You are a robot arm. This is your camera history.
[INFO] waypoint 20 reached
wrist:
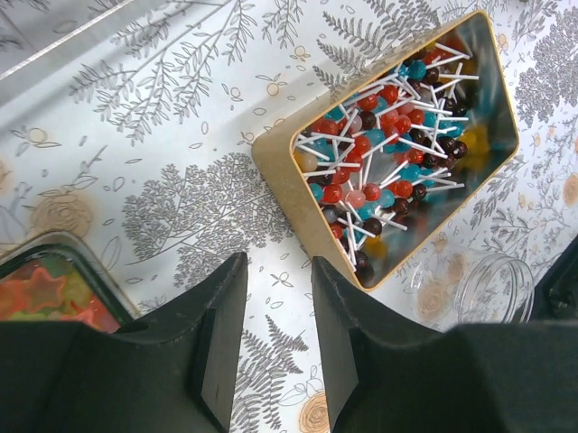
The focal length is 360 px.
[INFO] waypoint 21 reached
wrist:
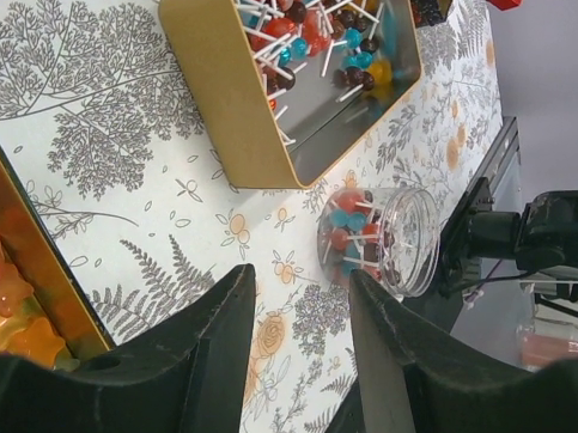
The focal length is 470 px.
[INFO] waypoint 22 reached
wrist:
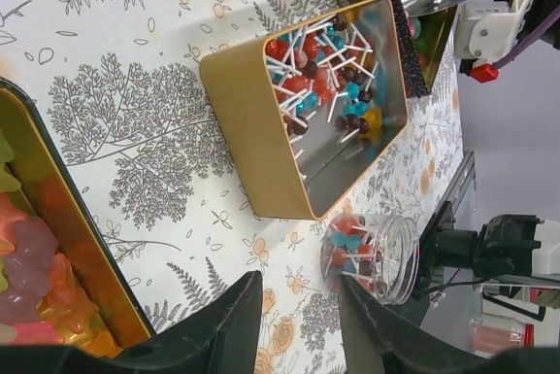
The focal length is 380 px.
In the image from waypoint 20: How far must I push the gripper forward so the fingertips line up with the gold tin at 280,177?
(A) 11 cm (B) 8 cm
B

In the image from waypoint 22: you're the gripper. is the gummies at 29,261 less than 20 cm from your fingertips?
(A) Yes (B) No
A

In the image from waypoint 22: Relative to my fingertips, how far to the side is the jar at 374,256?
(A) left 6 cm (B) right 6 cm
B

